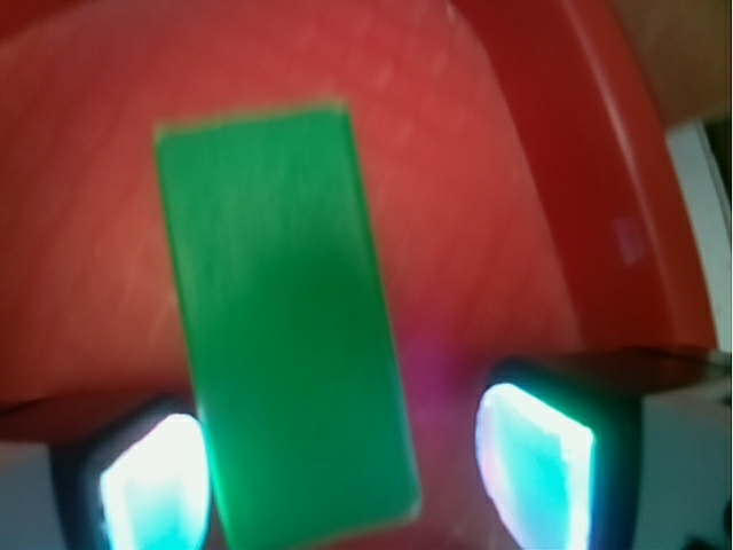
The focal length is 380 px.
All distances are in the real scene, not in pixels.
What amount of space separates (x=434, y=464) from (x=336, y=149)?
2.65 inches

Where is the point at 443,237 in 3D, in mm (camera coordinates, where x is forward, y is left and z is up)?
(83, -21, 9)

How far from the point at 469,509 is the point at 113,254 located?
9.3 centimetres

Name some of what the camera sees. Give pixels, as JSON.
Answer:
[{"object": "green block", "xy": [286, 309]}]

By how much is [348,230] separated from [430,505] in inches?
2.42

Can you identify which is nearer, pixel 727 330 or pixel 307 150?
pixel 307 150

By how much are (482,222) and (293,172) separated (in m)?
0.045

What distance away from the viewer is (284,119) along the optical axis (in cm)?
6.4

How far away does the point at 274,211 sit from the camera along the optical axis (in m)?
0.063

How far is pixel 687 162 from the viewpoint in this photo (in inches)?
3.42

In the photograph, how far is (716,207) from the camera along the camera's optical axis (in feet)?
0.288

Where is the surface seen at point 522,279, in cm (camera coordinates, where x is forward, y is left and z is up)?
(8.6, -4.0, 0.0)

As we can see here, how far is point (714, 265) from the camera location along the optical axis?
88 mm

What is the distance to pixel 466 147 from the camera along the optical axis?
0.279 feet

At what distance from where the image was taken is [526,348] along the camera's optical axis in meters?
0.085

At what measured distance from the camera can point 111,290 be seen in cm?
7.3

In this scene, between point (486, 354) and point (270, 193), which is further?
point (486, 354)
